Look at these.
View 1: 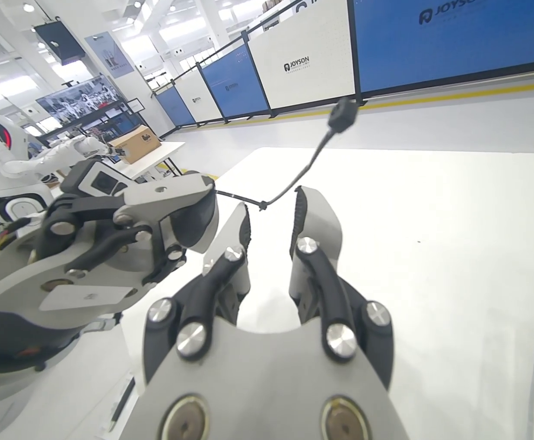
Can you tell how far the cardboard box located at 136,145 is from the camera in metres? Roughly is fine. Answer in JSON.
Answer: {"result_m": 1.5}
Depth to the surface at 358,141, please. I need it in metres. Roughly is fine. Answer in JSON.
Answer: {"result_m": 1.6}
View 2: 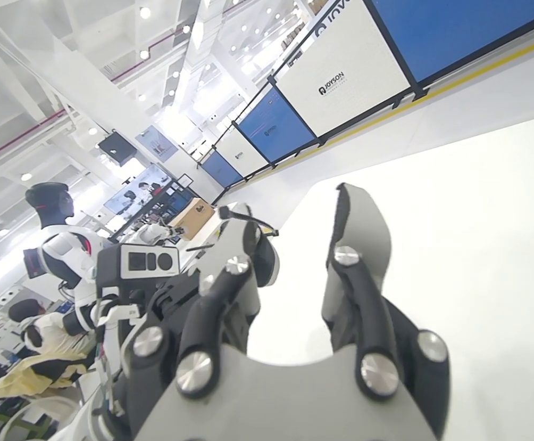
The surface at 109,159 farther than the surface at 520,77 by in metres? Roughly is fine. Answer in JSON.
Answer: {"result_m": 4.4}
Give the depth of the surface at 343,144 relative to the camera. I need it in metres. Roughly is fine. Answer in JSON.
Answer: {"result_m": 2.5}
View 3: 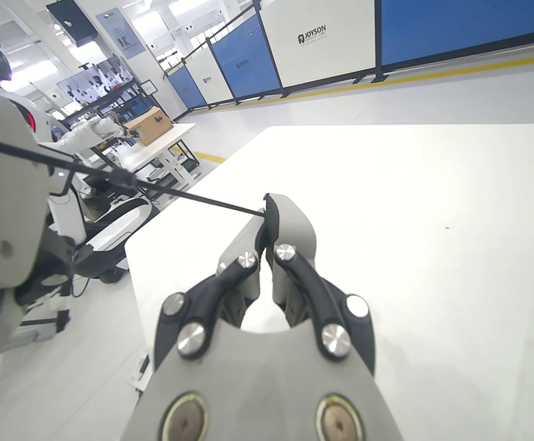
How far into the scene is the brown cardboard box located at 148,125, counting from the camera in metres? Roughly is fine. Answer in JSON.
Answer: {"result_m": 1.5}
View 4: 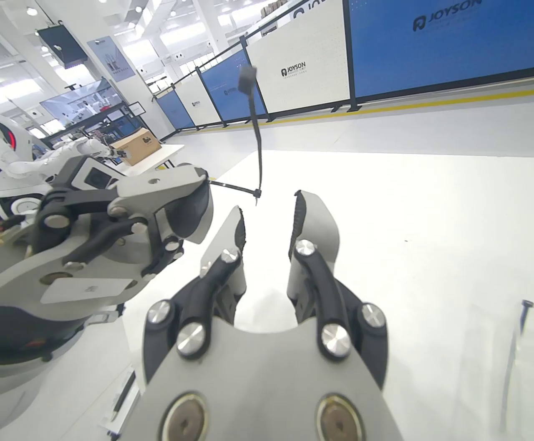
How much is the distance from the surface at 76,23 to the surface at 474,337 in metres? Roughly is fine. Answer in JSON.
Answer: {"result_m": 6.4}
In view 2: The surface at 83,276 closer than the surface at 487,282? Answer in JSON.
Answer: {"result": false}
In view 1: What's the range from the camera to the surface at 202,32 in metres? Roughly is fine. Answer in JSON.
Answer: {"result_m": 4.3}
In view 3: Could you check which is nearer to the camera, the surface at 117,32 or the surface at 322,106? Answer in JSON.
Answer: {"result": "surface at 322,106"}
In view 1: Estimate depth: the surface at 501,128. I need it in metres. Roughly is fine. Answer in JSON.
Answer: {"result_m": 1.1}
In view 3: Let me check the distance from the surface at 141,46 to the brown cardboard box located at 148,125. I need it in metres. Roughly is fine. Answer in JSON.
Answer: {"result_m": 4.3}
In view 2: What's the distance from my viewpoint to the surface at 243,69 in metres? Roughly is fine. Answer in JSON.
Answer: {"result_m": 5.6}
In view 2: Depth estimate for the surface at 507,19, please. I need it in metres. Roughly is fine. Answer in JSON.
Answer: {"result_m": 1.3}
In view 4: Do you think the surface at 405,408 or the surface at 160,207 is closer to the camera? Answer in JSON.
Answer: {"result": "surface at 160,207"}
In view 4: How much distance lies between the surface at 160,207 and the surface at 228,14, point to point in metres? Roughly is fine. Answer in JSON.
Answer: {"result_m": 5.6}
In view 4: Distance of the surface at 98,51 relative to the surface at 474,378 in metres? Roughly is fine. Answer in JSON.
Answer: {"result_m": 6.2}
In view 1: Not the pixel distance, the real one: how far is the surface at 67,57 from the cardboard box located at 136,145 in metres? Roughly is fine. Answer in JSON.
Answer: {"result_m": 4.5}
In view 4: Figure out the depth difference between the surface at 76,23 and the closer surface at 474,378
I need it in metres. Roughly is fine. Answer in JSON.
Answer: {"result_m": 3.3}
